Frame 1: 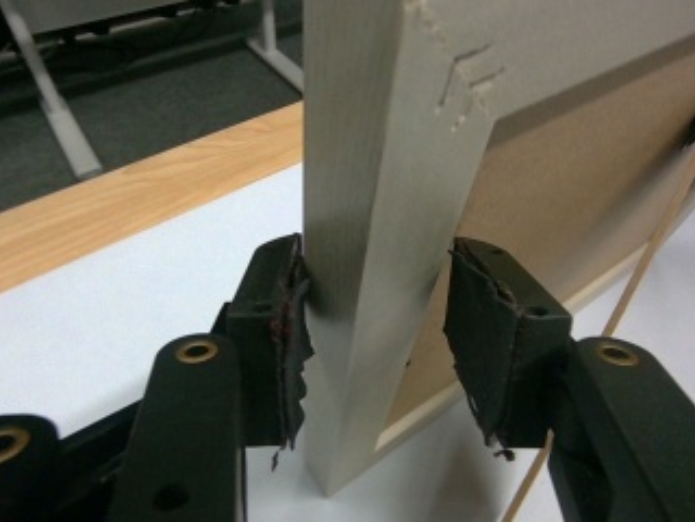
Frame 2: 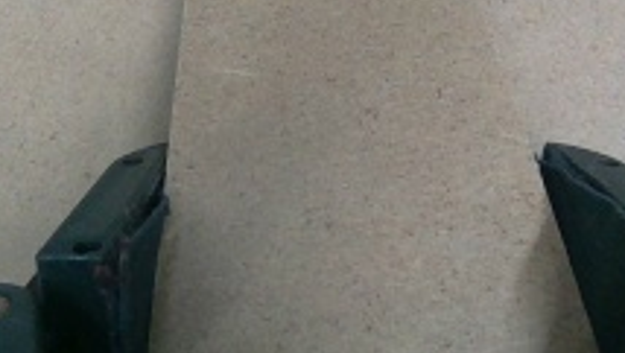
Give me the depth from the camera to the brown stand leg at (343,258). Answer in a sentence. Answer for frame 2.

I'd estimate 3.1in.

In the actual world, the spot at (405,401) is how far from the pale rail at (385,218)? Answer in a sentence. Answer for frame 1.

I'd say 5.1in.

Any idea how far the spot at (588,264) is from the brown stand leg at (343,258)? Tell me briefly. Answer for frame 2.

About 1.2in apart.

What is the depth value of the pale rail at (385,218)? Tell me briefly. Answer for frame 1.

Roughly 3.0in.

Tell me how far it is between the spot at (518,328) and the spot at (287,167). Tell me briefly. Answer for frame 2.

Around 1.4in, point to point.

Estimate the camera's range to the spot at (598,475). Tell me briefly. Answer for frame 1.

About 2.6in from the camera.

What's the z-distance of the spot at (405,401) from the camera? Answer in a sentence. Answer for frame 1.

It's 7.5in away.

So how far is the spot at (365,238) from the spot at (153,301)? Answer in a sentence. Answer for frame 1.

I get 8.4in.

